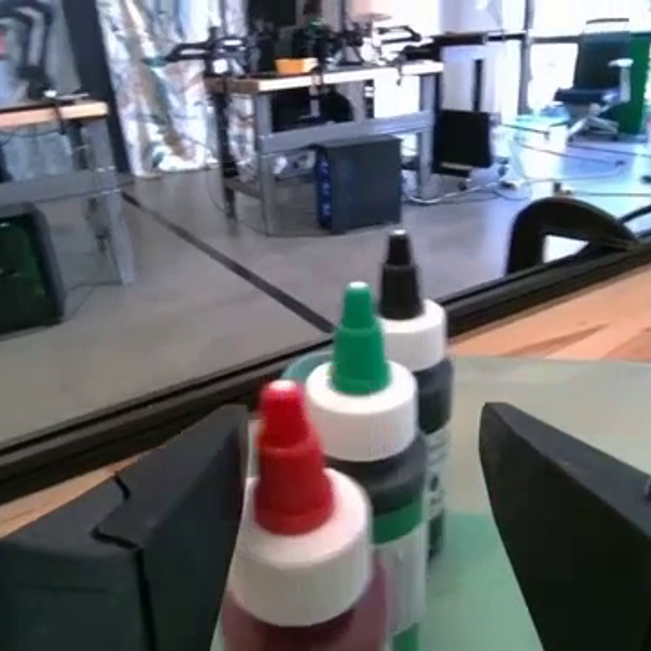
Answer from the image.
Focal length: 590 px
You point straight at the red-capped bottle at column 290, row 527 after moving 1.4 cm to the left and 0.9 cm down.
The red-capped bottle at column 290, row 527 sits 9.9 cm from the camera.
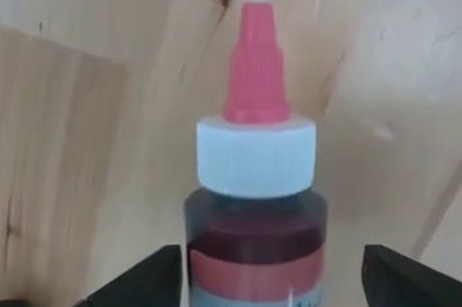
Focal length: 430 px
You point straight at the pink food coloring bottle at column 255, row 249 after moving 0.6 cm to the left and 1.2 cm up.
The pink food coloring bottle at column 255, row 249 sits 8.9 cm from the camera.
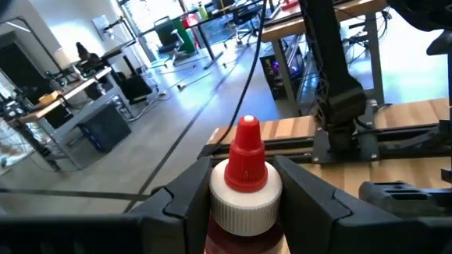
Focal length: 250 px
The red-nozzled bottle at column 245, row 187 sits 8.5 cm from the camera.
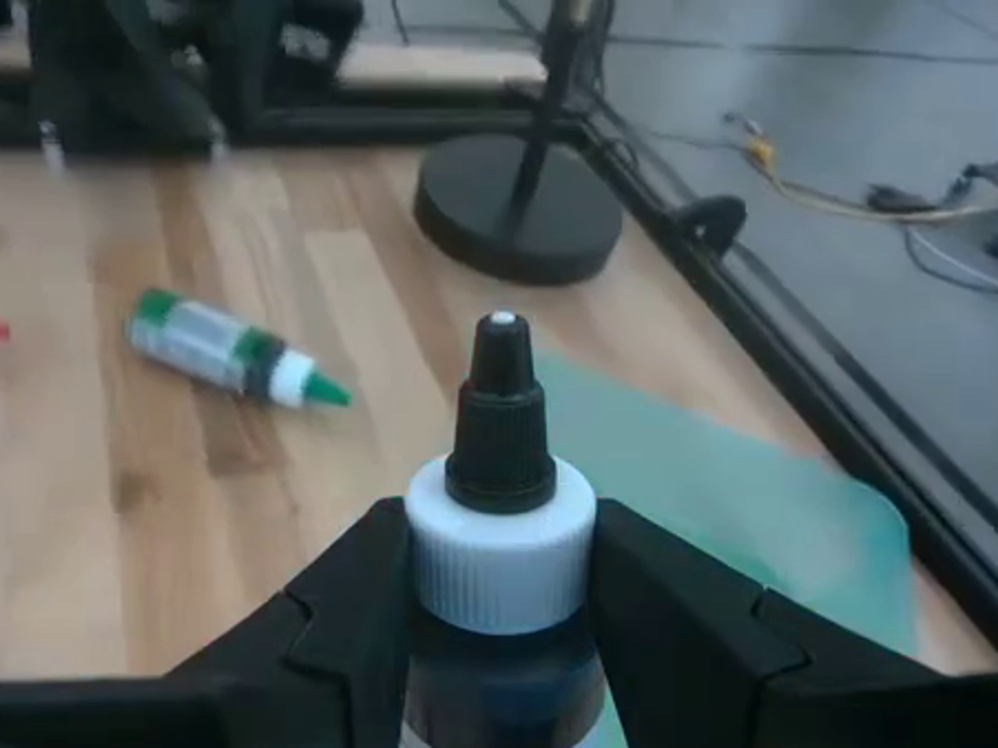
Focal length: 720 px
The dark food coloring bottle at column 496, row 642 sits 9.4 cm from the camera.
